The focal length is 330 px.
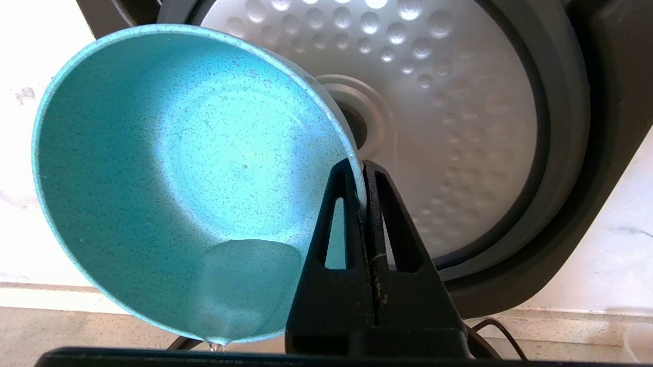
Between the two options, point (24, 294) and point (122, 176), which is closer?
point (122, 176)

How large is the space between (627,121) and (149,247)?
0.230 m

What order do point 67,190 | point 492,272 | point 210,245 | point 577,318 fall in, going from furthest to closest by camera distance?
point 577,318 > point 492,272 > point 210,245 > point 67,190

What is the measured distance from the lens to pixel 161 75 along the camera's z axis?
5.06 inches

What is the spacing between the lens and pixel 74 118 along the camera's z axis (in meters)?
0.115

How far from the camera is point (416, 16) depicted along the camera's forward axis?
15.2 cm

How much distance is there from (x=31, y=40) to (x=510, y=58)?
41.9 centimetres

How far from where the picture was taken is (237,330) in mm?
139

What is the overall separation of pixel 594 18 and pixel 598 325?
1.565 feet

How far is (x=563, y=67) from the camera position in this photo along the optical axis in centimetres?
15.0

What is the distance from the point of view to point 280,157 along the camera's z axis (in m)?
0.155

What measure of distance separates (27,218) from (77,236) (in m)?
0.427

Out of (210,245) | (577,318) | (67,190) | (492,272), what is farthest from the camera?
(577,318)

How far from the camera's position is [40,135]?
10.6cm

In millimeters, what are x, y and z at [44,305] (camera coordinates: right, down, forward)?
(-425, 183, 491)

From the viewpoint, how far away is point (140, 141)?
14.4 cm

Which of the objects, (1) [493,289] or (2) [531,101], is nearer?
(2) [531,101]

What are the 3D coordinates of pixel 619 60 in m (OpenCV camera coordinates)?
(0.128, -0.054, 0.143)

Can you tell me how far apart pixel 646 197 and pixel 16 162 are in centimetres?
72.4

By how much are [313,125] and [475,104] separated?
8.4 cm

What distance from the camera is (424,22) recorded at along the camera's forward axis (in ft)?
0.499

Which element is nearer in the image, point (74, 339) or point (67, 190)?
point (67, 190)

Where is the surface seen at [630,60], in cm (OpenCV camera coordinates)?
(13.2, -5.3, 14.1)
